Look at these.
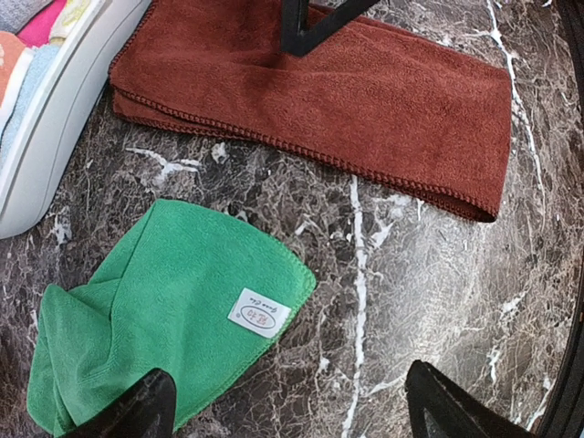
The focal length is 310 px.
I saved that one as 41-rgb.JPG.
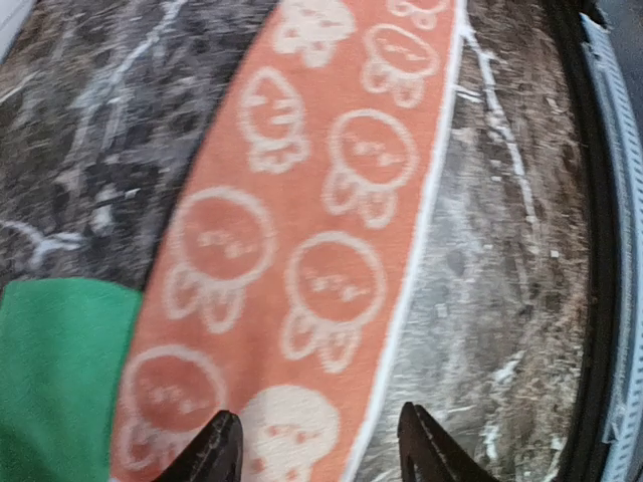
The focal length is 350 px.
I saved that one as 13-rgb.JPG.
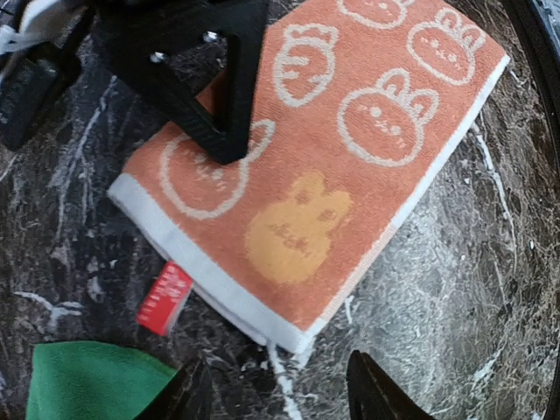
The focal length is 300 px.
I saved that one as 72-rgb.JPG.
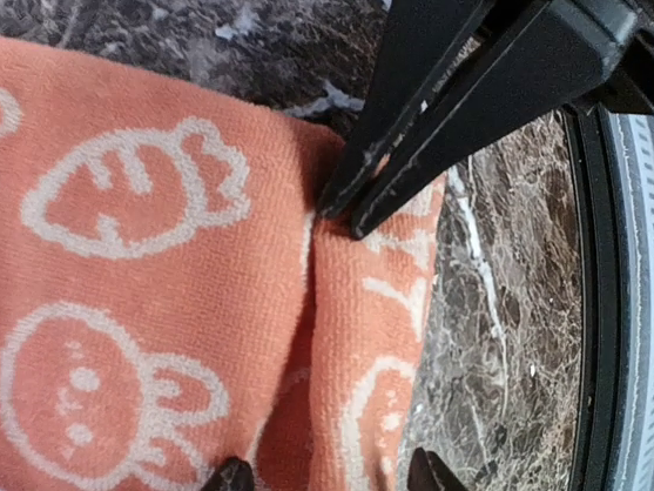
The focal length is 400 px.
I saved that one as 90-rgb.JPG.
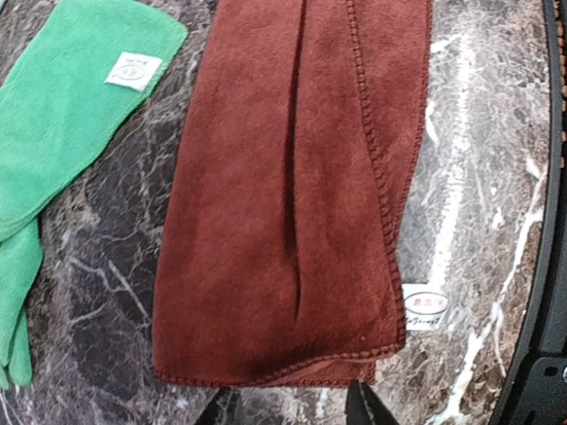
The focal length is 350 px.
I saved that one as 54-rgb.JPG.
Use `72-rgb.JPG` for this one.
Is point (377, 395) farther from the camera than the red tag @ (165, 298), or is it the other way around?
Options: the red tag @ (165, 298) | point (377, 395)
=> the red tag @ (165, 298)
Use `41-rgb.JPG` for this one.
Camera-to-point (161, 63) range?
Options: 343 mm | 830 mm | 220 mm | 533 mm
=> 220 mm
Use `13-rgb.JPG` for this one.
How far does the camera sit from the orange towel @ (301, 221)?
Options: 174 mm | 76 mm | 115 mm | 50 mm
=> 174 mm
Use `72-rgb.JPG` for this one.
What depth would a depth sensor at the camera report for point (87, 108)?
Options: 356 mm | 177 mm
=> 177 mm
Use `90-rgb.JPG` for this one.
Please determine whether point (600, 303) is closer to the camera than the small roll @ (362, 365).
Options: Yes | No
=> No
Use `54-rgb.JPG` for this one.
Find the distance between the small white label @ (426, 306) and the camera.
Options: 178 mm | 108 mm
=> 178 mm
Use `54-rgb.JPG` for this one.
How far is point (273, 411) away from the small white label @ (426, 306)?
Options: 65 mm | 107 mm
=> 107 mm
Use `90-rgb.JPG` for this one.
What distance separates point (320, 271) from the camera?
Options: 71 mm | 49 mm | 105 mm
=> 105 mm
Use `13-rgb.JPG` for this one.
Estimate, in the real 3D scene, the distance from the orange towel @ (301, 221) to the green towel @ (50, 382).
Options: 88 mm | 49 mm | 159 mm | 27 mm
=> 159 mm
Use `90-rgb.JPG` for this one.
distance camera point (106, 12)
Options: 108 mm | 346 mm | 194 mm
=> 108 mm
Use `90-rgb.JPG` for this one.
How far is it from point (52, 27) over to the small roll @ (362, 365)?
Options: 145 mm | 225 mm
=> 145 mm
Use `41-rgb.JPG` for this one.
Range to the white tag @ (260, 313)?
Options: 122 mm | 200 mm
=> 200 mm
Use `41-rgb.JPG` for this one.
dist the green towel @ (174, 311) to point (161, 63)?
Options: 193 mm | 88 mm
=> 193 mm
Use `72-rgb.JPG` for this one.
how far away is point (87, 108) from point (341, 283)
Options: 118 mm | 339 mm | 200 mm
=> 200 mm
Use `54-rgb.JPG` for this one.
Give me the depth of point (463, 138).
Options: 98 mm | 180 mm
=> 180 mm
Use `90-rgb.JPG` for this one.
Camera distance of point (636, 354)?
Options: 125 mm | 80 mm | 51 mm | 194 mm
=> 194 mm
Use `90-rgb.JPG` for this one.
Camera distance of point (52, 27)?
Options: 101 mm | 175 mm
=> 101 mm
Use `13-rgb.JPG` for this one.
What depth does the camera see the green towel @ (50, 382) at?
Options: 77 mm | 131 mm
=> 131 mm
